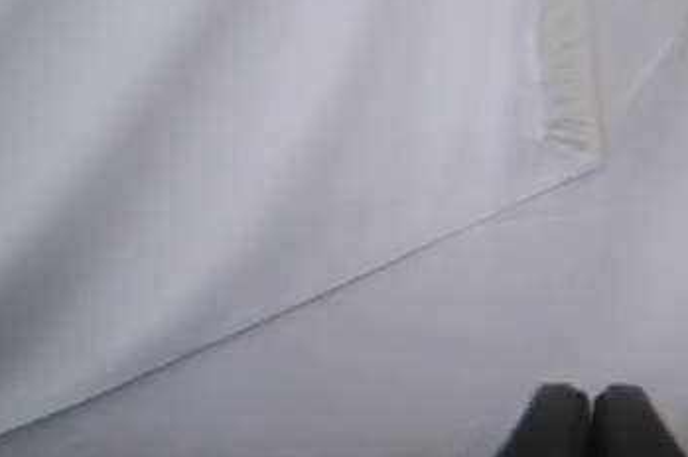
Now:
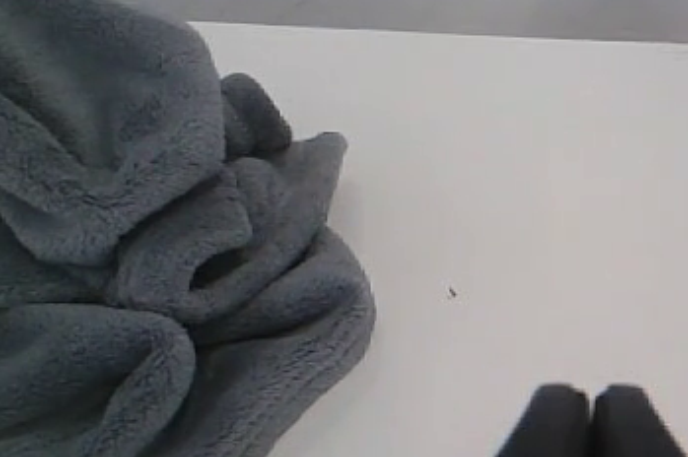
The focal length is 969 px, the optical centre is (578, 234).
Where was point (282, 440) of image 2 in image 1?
out of view
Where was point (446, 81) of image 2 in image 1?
out of view
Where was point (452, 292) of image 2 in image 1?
out of view
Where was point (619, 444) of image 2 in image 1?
on the gripper
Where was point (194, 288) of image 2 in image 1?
out of view
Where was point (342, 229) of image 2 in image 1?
out of view
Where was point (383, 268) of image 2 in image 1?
out of view
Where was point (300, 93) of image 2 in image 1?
out of view
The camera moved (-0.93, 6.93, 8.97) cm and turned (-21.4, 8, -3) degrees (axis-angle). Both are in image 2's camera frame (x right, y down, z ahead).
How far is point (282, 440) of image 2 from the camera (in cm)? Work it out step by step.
Match in image 1: out of view, so can't triangulate
Depth by eye ≈ 35.2 cm
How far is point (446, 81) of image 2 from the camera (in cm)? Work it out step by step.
Match in image 1: out of view, so can't triangulate
Depth by eye ≈ 62.1 cm
